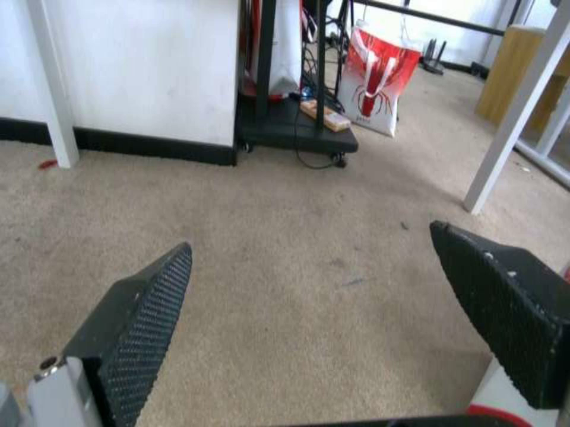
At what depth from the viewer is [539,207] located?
41.56 inches

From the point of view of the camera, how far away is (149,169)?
30.78 inches

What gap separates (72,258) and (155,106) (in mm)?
369

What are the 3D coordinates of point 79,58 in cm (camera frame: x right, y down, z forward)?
(-51.1, -30.3, 69.7)

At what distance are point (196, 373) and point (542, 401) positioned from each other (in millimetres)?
441

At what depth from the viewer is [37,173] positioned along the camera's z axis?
27.21 inches

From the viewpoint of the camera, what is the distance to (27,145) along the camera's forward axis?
761 millimetres

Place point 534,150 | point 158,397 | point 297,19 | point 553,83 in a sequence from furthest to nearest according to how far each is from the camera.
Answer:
1. point 553,83
2. point 534,150
3. point 297,19
4. point 158,397

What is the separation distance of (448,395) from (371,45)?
103.0 centimetres

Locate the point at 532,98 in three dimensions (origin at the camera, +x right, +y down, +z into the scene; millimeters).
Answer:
(657, -248, 759)

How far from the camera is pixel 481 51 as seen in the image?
9.158 feet

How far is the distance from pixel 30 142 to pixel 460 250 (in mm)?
1023

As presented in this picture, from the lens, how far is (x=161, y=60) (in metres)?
0.72

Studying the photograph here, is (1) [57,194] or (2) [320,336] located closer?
(2) [320,336]

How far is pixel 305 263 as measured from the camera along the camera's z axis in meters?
0.64

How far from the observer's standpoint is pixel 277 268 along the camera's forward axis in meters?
0.62

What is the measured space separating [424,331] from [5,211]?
88.4cm

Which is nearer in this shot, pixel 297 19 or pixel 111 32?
pixel 111 32

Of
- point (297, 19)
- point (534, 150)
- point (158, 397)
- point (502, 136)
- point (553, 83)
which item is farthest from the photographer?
point (553, 83)

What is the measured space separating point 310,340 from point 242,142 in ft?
1.96

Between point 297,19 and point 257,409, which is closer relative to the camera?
point 257,409

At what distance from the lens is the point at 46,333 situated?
43.9 centimetres

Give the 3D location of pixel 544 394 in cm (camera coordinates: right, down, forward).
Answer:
(6.3, 3.1, 7.0)
